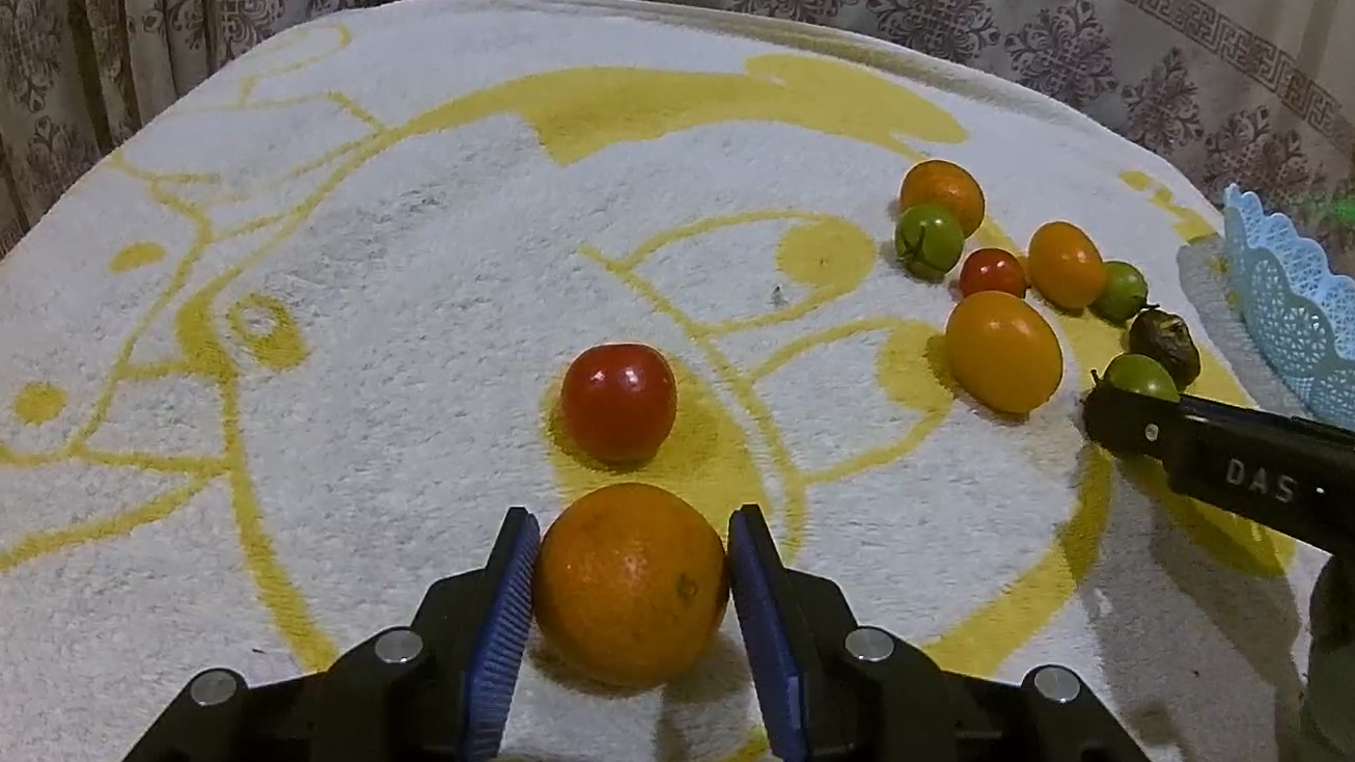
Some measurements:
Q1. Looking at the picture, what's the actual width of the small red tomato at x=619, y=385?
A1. About 28 mm.

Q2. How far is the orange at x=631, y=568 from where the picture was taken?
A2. About 106 mm.

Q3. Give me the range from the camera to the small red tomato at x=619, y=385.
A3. About 147 mm.

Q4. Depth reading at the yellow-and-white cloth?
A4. About 153 mm.

